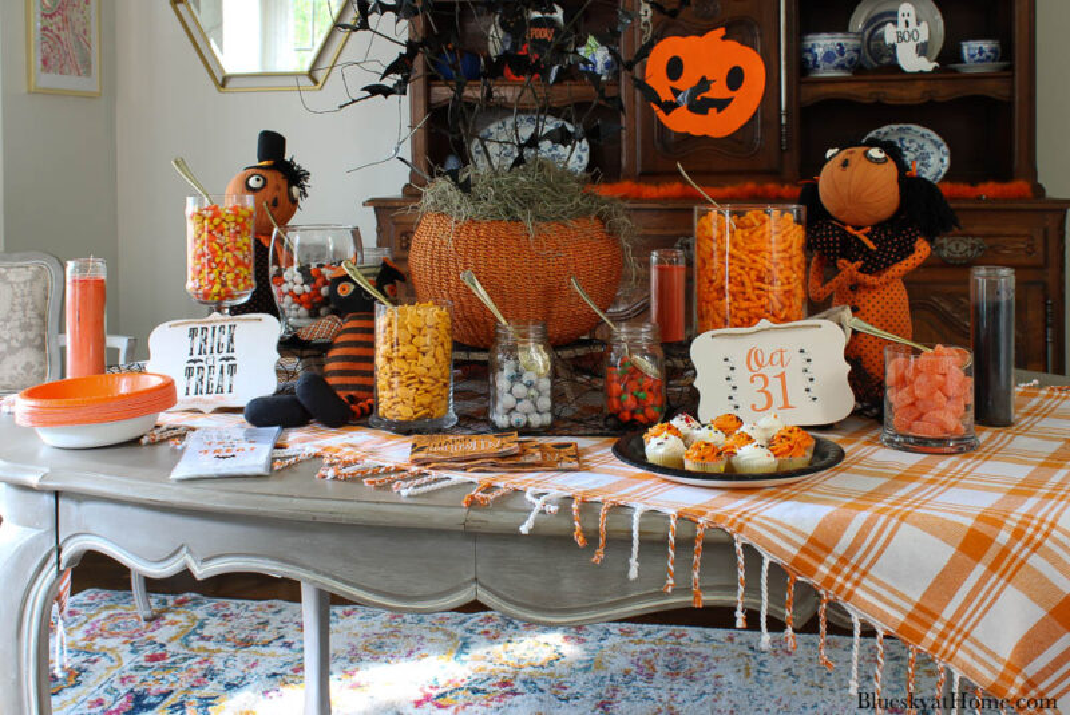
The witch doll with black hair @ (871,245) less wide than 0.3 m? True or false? true
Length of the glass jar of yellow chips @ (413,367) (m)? about 0.18 m
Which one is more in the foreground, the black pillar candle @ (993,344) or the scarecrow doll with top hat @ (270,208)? the black pillar candle
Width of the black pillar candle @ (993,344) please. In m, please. about 0.05 m
